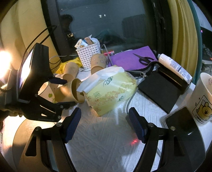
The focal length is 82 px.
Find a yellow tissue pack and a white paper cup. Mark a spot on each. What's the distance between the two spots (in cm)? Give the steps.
Yellow tissue pack: at (110, 91), depth ≈ 16.6 cm
White paper cup: at (46, 91), depth ≈ 17.9 cm
Offset in the image plane ≈ 16.8 cm
Depth offset = 17.9 − 16.6 = 1.3 cm
Straight-line distance = √(offset in the image plane² + depth offset²) = √(16.8² + 1.3²) = 16.9 cm
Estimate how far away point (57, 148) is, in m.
0.04
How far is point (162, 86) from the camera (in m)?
0.16
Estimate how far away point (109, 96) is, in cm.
16.0
